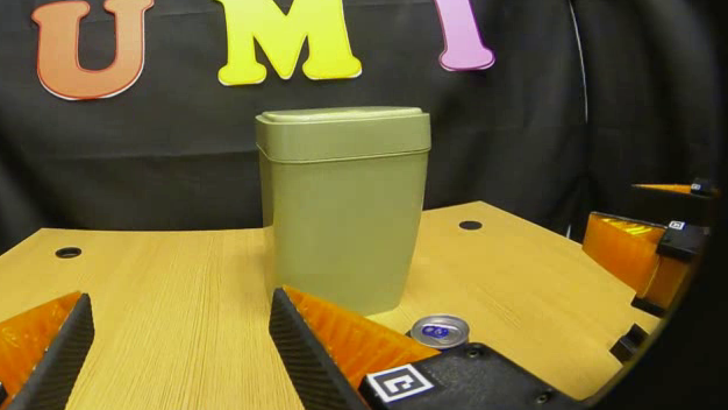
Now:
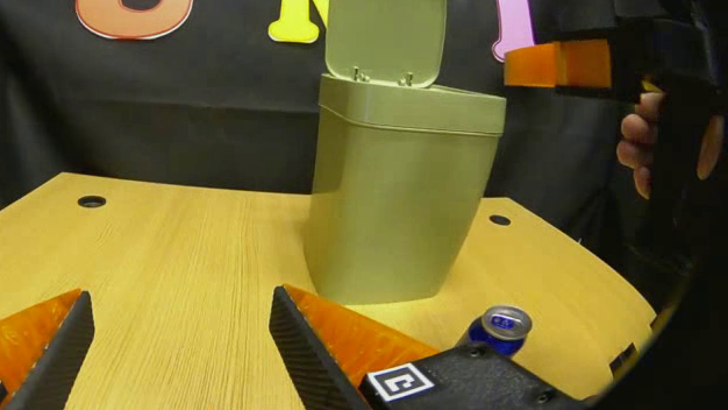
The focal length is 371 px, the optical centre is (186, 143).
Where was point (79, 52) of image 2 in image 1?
[45, 116]
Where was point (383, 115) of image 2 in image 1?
[306, 149]
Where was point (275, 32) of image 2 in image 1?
[224, 76]
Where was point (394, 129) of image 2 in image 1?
[318, 162]
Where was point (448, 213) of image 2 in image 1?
[390, 231]
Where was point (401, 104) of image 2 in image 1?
[324, 135]
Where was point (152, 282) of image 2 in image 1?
[122, 319]
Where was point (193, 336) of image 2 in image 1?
[157, 363]
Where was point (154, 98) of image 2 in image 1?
[118, 150]
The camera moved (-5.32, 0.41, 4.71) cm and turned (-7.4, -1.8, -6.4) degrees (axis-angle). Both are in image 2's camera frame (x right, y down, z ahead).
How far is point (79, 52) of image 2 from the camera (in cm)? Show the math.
Same point in image 1: (45, 116)
Lens distortion: too large to triangulate
Estimated depth ≈ 76.4 cm
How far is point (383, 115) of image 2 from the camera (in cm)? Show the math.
Same point in image 1: (306, 149)
Lens distortion: too large to triangulate
Estimated depth ≈ 30.0 cm
